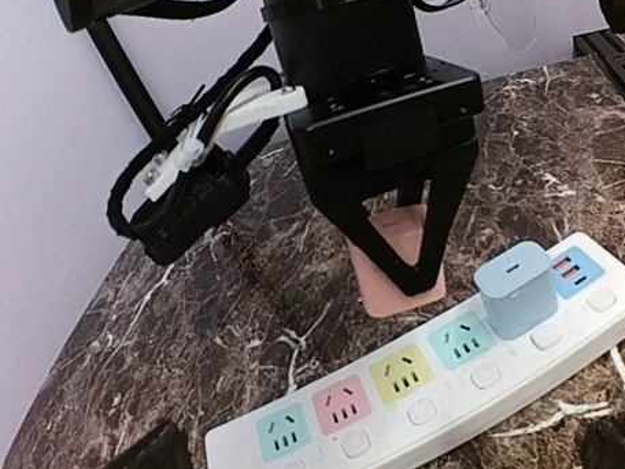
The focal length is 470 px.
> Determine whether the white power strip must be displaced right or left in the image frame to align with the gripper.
left
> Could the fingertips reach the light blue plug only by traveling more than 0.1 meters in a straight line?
yes
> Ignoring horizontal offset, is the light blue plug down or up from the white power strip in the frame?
up
